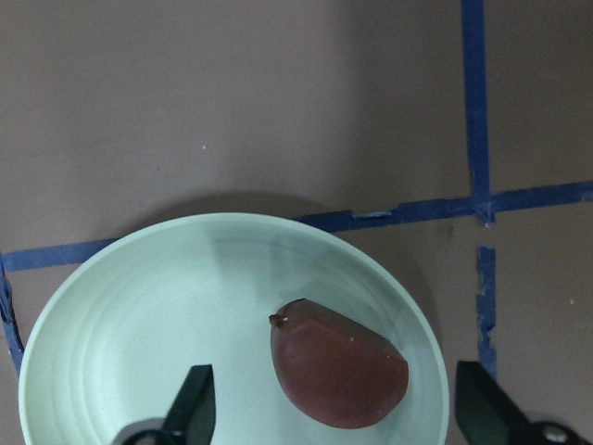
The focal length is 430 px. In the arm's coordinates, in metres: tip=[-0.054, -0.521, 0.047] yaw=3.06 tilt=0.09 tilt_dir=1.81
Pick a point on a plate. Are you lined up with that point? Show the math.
Plate: pixel (182, 294)
Spot straight below the gripper: (327, 352)
Gap right in the picture ≈ -0.067 m
Gap up in the picture ≈ 0.015 m
Picture right, in the arm's axes = (cos(yaw), sin(yaw)) = (cos(3.06), sin(3.06)) = (-0.997, 0.082)
Picture up, in the arm's axes = (-sin(yaw), cos(yaw)) = (-0.082, -0.997)
Move = gap right × picture right + gap up × picture up = -0.067 × (-0.997, 0.082) + 0.015 × (-0.082, -0.997) = (0.066, -0.020) m
Goal = tip + move = (-0.054, -0.521) + (0.066, -0.020) = (0.012, -0.541) m
Length of the move = √(0.066² + (-0.020)²) = 0.069 m
Lined up (within 0.02 m)? 0.069 ≥ 0.02, so no
